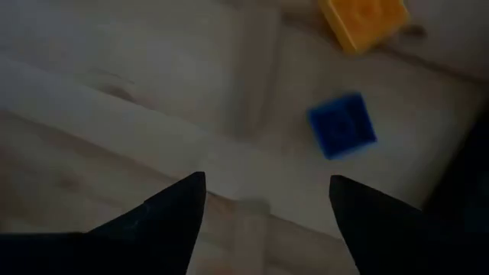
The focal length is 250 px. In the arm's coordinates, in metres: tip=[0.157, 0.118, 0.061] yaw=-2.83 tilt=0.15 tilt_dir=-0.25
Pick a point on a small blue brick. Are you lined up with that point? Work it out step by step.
Small blue brick: pixel (340, 122)
Spot straight below the gripper: (274, 137)
Gap right in the image ~ 0.040 m
Gap up in the image ~ 0.017 m
Image right, in the arm's axes = (cos(yaw), sin(yaw)) = (cos(-2.83), sin(-2.83)) = (-0.952, -0.307)
Image up, in the arm's axes = (-sin(yaw), cos(yaw)) = (0.307, -0.952)
Move = gap right * image right + gap up * image up = 0.040 * (-0.952, -0.307) + 0.017 * (0.307, -0.952) = (-0.033, -0.028) m
Target = tip + move = (0.157, 0.118) + (-0.033, -0.028) = (0.124, 0.090) m
Length of the move = sqrt((-0.033)**2 + (-0.028)**2) = 0.043 m
Lined up (within 0.02 m)? 0.043 >= 0.02, so no
